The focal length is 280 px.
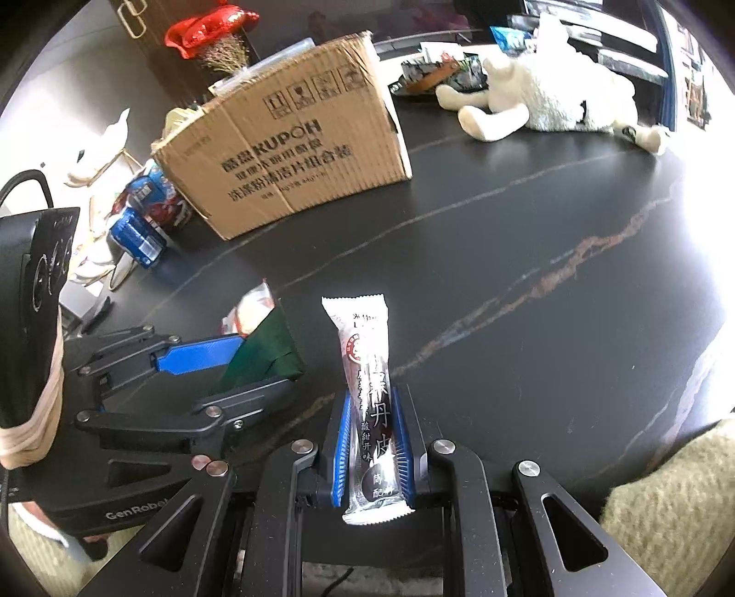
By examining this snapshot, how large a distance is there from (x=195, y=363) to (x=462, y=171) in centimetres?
27.9

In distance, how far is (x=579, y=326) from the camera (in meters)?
0.143

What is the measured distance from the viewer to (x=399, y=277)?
7.98 inches

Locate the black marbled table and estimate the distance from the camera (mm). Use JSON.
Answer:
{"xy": [528, 257], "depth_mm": 178}

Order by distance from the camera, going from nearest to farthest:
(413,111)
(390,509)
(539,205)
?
1. (390,509)
2. (539,205)
3. (413,111)

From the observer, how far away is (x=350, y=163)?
237mm

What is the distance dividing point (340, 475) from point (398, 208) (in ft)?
0.735

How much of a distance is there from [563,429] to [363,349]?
0.119 m

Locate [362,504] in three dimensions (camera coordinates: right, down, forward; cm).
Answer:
(-0.4, 7.6, 9.5)

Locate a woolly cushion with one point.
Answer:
(665,514)

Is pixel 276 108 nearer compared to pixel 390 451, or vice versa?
pixel 390 451

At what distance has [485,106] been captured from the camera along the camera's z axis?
309mm

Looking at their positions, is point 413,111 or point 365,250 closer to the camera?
point 365,250

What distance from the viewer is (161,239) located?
1.232 feet

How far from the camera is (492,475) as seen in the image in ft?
0.220

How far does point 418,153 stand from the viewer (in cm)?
28.4

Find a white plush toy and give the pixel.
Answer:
[551, 101]

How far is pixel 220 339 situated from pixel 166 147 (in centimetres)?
20.7

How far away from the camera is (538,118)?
236mm

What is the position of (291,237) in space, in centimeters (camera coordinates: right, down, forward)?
(-8.0, -7.9, 26.8)
